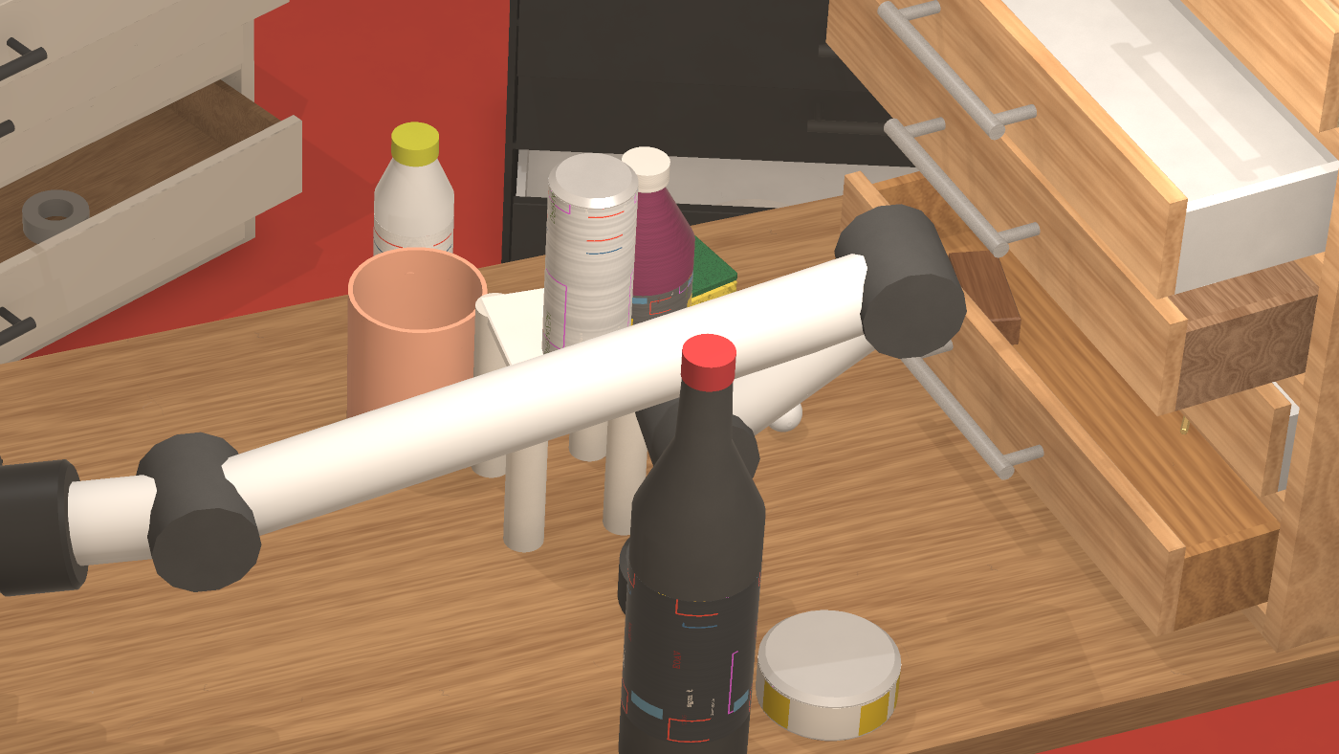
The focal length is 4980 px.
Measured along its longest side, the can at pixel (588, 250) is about 0.4 ft.
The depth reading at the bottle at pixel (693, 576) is 9.2 ft.
